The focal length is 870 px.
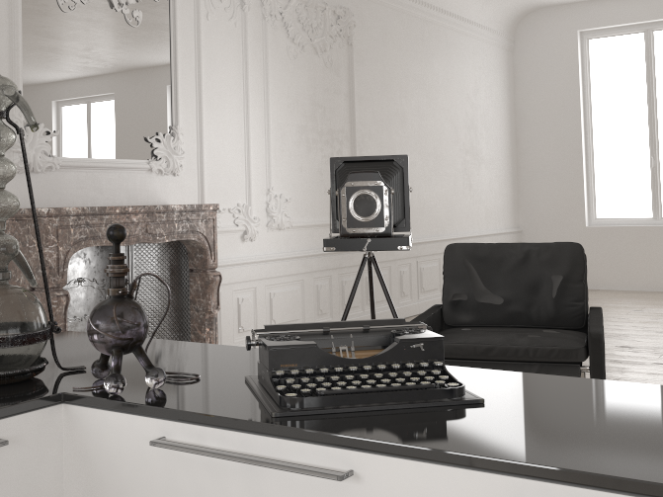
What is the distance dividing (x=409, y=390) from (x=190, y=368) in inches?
22.3

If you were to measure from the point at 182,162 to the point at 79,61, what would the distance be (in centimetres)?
116

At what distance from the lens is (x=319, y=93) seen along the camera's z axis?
311 inches

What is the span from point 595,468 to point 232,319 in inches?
227

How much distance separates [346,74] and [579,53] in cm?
482

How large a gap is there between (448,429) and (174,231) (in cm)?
437

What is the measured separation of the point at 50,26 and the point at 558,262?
3371 millimetres

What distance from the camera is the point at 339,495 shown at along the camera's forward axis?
133 cm

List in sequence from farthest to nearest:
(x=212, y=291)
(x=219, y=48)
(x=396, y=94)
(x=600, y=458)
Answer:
(x=396, y=94) → (x=219, y=48) → (x=212, y=291) → (x=600, y=458)

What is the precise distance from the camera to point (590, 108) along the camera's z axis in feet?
39.0

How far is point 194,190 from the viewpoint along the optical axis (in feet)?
21.1

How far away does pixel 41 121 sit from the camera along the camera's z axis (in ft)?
17.0

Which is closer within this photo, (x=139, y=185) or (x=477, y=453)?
(x=477, y=453)

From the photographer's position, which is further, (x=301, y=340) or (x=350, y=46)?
(x=350, y=46)

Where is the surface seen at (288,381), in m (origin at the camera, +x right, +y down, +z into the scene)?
(-0.08, 0.23, 1.52)

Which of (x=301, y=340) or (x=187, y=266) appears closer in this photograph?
(x=301, y=340)

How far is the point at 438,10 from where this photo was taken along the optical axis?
10038mm

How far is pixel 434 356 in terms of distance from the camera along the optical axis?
1.62 meters

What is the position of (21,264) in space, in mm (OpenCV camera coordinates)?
(-658, 35, 1825)

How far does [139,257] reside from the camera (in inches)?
235

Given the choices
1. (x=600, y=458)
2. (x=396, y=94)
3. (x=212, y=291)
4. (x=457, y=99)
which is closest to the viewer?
(x=600, y=458)

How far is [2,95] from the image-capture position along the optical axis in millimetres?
1696

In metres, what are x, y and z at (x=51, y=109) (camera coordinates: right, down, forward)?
(-1.73, -0.86, 5.25)
